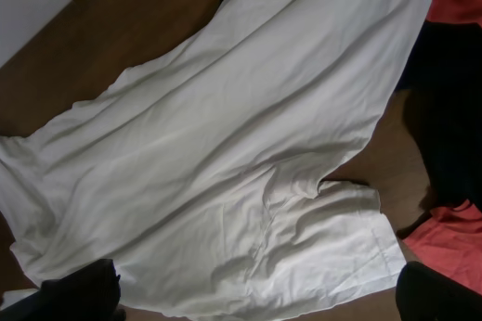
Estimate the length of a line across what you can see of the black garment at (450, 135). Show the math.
Actual size ≈ 18.3 cm
Edges: (441, 204), (467, 24)
Size in the image = sqrt((467 - 441)^2 + (204 - 24)^2) = 182 px
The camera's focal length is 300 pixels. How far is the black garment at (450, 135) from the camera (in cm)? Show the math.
Depth = focal length * actual size / size in the image = 300 * 18.3 / 182 = 30.2 cm
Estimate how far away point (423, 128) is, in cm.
32.9
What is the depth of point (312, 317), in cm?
39.5
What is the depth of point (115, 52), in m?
0.411
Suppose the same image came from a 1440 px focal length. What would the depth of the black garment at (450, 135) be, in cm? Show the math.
Depth = focal length * actual size / size in the image = 1440 * 18.3 / 182 = 144.8 cm
